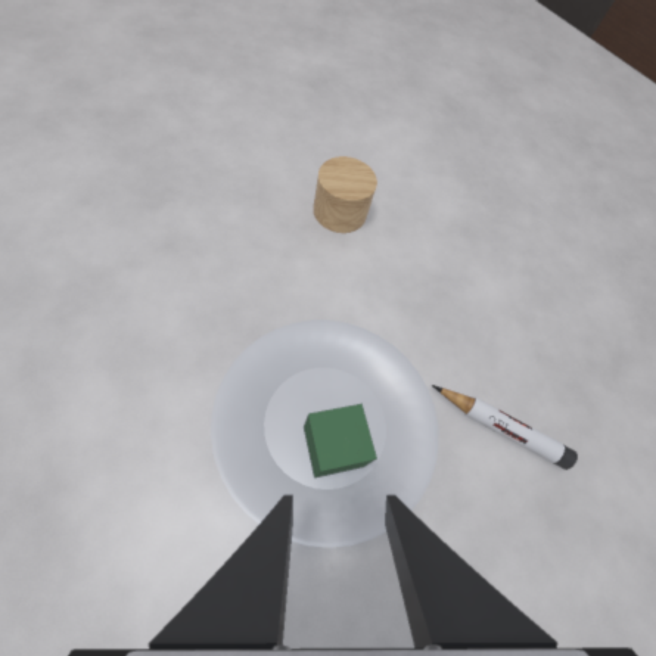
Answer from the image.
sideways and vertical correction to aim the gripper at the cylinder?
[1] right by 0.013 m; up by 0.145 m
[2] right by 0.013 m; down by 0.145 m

1

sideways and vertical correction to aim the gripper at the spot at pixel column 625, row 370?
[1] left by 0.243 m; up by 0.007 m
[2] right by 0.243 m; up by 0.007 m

2

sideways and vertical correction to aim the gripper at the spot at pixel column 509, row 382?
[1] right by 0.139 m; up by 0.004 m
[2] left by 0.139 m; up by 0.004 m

1

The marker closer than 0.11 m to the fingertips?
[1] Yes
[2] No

2

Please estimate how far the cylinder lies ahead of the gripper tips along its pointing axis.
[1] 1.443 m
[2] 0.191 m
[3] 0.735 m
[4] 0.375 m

2

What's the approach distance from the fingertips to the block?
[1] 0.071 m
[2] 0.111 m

1

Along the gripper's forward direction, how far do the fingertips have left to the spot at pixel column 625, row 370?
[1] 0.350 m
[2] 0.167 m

2

